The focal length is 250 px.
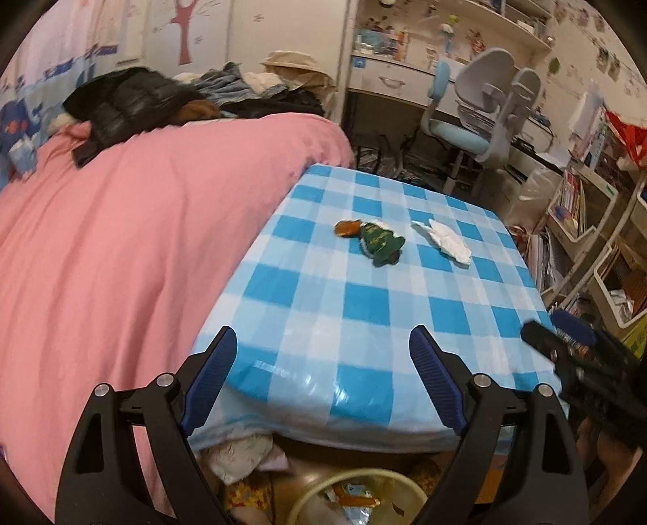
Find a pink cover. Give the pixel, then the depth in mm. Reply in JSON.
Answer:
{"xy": [141, 242], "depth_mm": 238}

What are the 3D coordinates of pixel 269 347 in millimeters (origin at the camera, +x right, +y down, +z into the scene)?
(-48, 79, 220)

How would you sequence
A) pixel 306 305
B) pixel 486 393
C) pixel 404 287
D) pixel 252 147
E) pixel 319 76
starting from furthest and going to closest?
pixel 319 76 → pixel 252 147 → pixel 404 287 → pixel 306 305 → pixel 486 393

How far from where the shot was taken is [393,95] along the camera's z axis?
3.259ft

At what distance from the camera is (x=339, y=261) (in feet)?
1.06

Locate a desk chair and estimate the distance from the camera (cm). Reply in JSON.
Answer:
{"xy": [477, 117], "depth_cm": 71.7}

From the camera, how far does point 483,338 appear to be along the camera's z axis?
0.25 metres

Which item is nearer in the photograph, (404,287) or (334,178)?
(404,287)

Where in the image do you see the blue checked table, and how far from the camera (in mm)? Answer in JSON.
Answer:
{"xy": [364, 323], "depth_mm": 257}

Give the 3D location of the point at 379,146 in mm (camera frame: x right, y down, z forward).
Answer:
(380, -772, 1503)

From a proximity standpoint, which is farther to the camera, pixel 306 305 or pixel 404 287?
pixel 404 287

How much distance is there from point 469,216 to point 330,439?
50.4 centimetres

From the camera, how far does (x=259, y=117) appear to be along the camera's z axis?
0.76 m

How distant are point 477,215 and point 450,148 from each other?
1.31 m

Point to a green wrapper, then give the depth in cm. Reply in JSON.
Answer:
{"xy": [381, 243], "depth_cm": 32.7}

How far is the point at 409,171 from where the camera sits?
144.1cm

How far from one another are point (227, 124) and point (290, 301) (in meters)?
0.58

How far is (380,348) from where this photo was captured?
0.23 metres

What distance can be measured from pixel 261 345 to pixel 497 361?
10.66 inches

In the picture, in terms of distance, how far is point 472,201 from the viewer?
1.18 m

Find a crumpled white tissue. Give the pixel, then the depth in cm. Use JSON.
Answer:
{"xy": [447, 238], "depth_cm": 38.6}

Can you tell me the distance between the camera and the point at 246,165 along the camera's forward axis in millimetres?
406

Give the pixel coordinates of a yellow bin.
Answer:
[356,496]
